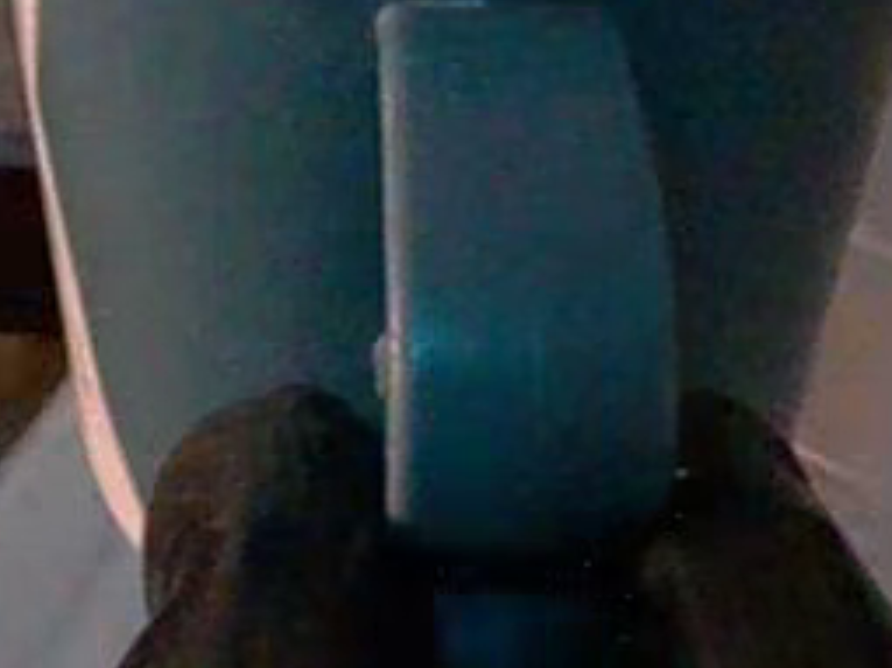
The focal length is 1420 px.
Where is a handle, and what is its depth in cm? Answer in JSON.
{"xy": [529, 372], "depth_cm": 7.2}
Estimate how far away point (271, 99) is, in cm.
9.1
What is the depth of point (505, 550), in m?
0.077
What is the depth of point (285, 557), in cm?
7.4
